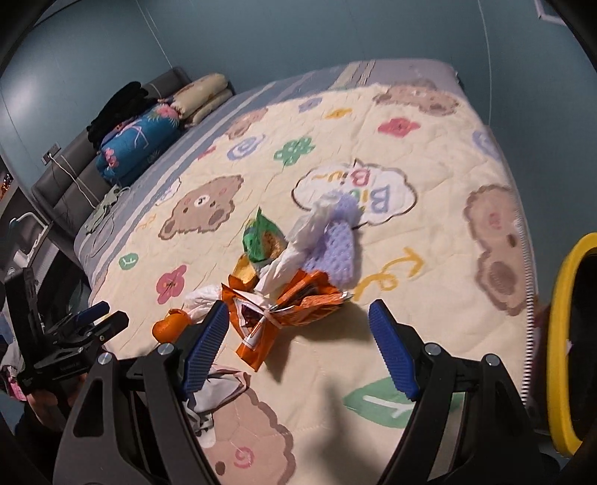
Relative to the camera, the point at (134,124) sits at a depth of 106 cm.
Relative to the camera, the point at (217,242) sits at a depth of 38 cm.
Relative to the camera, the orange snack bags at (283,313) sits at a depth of 20 cm.
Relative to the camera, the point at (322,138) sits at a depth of 46 cm.
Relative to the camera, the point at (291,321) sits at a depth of 20 cm.
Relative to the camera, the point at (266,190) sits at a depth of 42 cm.
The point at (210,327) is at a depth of 9 cm.
